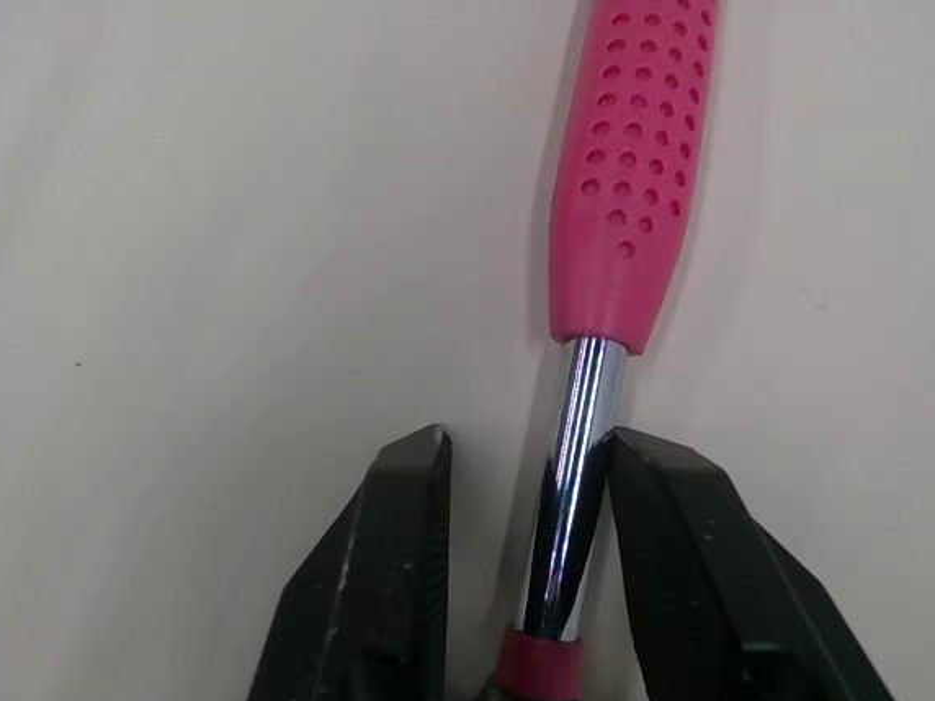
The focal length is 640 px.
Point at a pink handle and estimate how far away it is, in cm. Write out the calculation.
Location: (639, 93)
Edges: (562, 157), (694, 179)
Apparent size = √((694 − 562)² + (179 − 157)²) = 134 px
Actual size ≈ 2.0 cm
Distance = focal length × actual size ÷ apparent size = 640 × 2.0 ÷ 134 = 9.6 cm
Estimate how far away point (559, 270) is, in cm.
9.7
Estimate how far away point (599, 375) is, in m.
0.094
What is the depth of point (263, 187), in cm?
10.3
